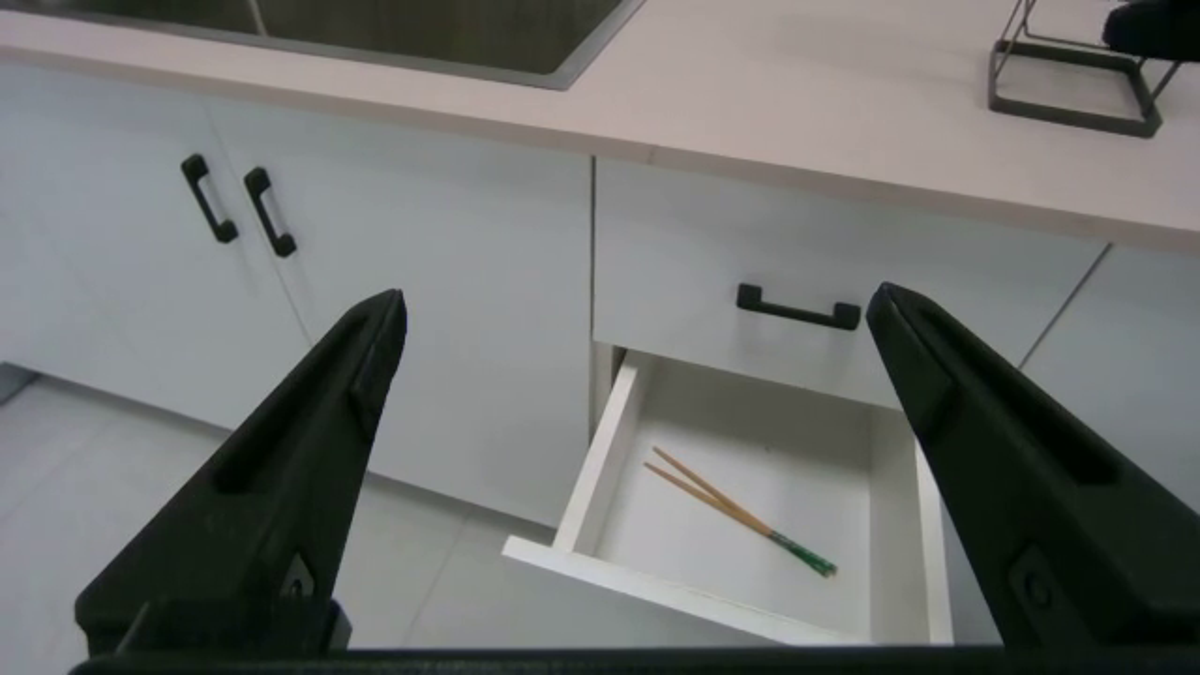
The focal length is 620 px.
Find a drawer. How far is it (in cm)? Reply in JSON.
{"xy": [810, 456], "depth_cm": 75.2}
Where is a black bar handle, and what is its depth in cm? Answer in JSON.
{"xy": [194, 165], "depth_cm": 62.5}
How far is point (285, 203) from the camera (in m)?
0.632
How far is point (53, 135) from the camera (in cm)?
67.3
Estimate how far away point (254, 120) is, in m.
0.569
